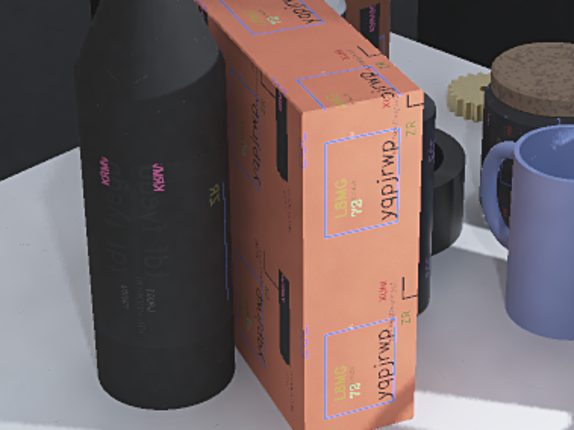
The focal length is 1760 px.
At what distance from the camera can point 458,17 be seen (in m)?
2.82

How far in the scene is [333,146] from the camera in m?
0.83

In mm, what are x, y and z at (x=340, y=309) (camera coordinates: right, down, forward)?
(27, 48, 882)

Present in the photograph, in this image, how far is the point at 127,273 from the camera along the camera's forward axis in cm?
90.7

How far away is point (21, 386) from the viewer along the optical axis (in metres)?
0.97

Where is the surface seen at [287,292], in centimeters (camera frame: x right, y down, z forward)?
(0.0, 4.0, 89.2)

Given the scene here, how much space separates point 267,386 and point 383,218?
0.463 feet

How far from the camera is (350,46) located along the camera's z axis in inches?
34.76

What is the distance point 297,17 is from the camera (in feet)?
3.00

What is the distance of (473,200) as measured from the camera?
1.14 meters

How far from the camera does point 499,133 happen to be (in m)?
1.08

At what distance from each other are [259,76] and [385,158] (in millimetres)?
75

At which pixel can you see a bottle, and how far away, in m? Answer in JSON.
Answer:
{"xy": [155, 158], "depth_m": 0.871}
